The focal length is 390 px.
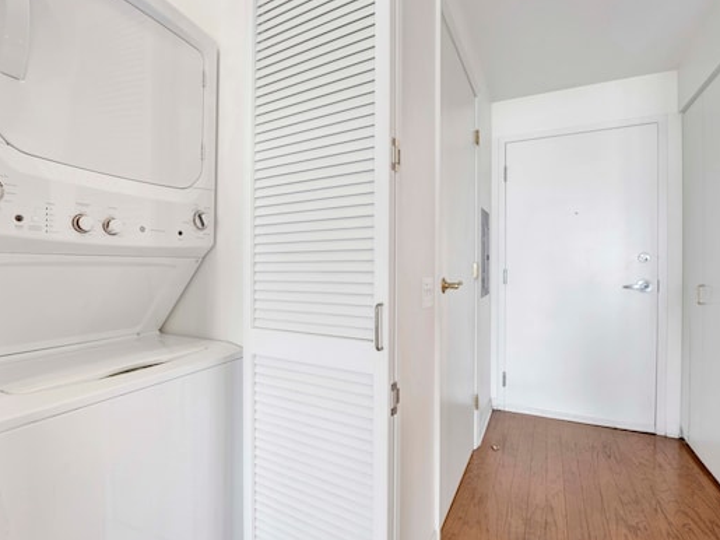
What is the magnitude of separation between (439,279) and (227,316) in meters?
0.82

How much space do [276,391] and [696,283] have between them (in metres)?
2.56

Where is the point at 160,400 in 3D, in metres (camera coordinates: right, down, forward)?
(-0.51, 0.33, 0.97)

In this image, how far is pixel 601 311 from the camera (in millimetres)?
2906

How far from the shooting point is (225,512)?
3.85 feet

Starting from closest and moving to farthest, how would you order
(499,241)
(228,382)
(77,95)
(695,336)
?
(77,95)
(228,382)
(695,336)
(499,241)

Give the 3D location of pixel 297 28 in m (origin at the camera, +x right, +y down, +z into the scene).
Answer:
(-0.18, -0.66, 1.07)

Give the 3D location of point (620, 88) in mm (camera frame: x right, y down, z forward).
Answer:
(1780, -1249, 2855)

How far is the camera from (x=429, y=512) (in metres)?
1.52

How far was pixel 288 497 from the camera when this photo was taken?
3.59ft

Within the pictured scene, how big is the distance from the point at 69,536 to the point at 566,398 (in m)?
3.09

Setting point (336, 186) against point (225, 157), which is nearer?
point (336, 186)

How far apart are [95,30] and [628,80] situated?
319 cm

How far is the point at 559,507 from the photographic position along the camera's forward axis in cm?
194

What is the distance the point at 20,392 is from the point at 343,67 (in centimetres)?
104

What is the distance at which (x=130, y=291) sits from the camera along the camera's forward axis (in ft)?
3.96

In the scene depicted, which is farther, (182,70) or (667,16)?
(667,16)

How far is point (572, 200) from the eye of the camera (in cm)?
298

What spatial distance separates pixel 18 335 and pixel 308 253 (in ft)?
2.59

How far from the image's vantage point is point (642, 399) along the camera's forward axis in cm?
282

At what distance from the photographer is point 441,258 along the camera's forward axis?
1.61 m

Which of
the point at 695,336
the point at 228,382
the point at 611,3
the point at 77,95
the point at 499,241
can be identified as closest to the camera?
the point at 77,95
